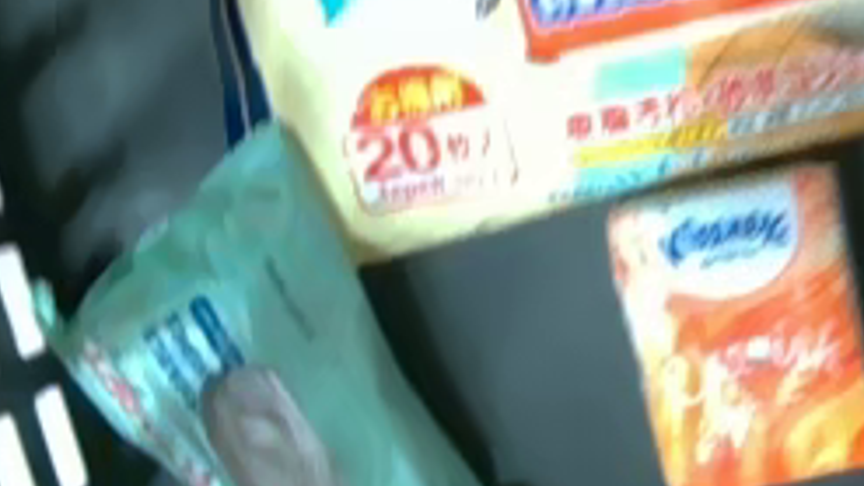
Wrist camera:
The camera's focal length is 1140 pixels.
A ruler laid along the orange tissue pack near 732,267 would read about 7.5 cm.
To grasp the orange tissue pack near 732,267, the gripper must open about 5.3 cm.
